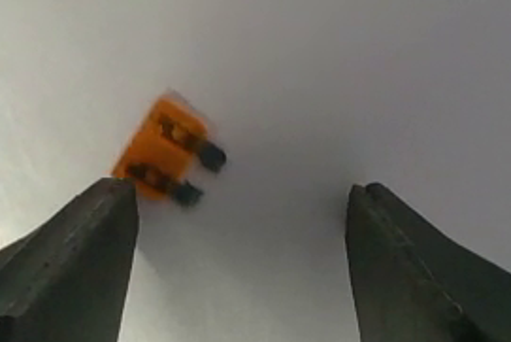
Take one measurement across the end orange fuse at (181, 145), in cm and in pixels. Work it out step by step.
Actual size ≈ 2.0 cm
Edges: (145, 197), (201, 117)
Size in pixels = √((201 - 145)² + (197 - 117)²) = 98 px
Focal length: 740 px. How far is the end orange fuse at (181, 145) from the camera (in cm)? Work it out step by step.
Distance from the camera = focal length × actual size / size in pixels = 740 × 2.0 / 98 = 15.1 cm
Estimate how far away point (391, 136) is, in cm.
15.0
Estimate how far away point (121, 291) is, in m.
0.136
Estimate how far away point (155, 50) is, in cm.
14.6
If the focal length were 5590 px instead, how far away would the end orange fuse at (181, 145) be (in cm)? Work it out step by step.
Distance from the camera = focal length × actual size / size in pixels = 5590 × 2.0 / 98 = 114.1 cm
